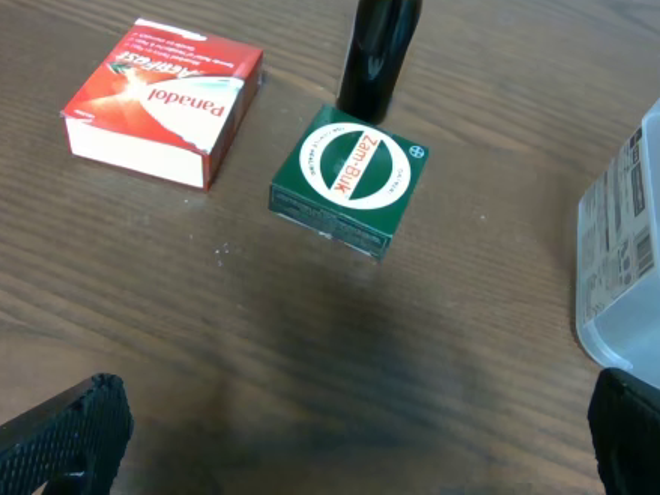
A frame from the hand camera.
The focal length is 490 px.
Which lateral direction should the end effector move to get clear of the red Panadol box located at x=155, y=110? right
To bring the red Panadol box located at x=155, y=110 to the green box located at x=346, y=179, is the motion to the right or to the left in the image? right
